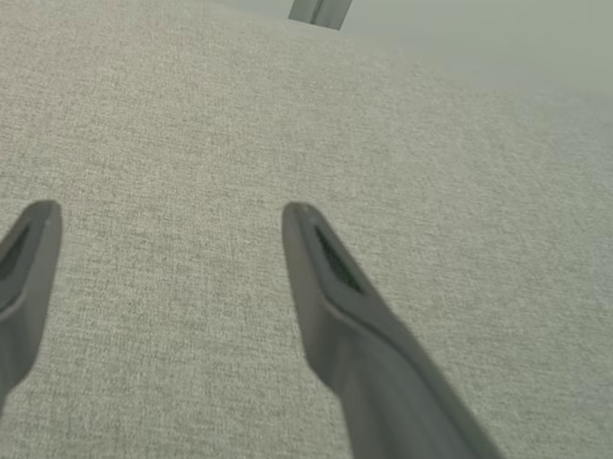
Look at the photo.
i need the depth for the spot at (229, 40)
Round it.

Maybe 37 cm.

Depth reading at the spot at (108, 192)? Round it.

It's 22 cm away.

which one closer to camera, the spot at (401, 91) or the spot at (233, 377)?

The spot at (233, 377), I think.

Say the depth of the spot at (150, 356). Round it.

About 18 cm from the camera.

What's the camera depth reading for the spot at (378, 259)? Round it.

Close to 25 cm.

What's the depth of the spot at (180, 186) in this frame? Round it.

About 24 cm from the camera.

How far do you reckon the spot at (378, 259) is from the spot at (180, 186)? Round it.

That's roughly 9 cm.

